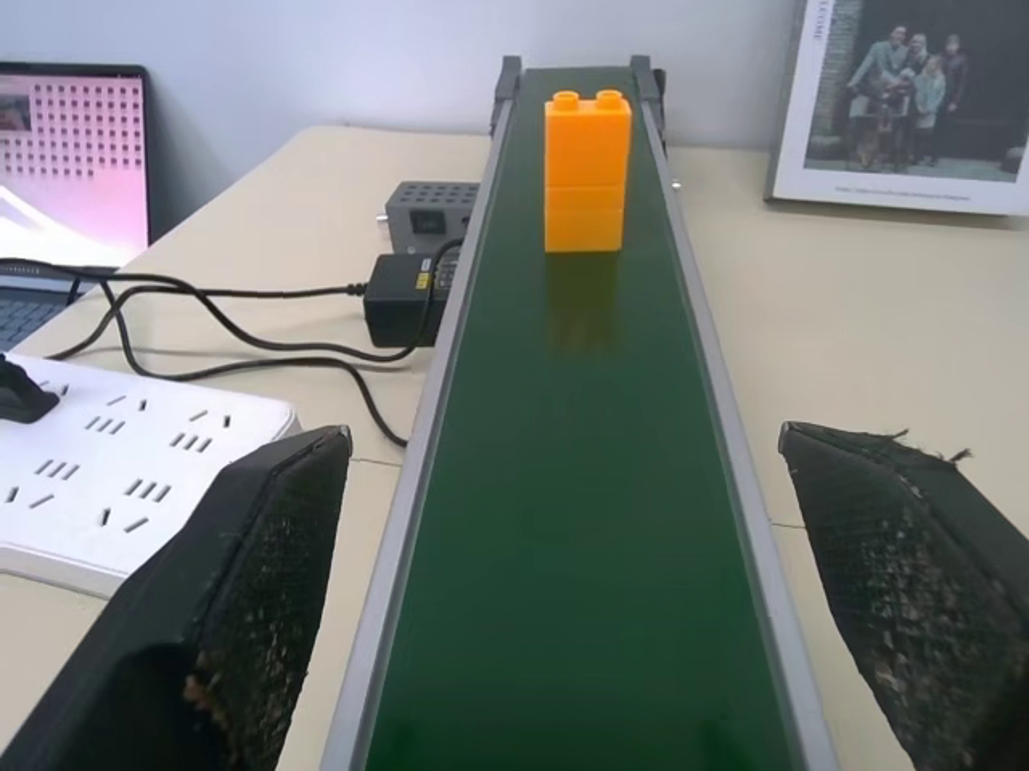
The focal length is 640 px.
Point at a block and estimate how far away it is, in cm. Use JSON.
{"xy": [587, 169], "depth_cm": 24.9}
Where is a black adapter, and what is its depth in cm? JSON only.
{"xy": [410, 296], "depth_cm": 32.7}
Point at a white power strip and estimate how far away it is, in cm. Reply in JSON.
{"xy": [113, 473], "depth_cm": 24.4}
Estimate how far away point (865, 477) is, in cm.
7.8
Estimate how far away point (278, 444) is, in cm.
8.7
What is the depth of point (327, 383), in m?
0.325
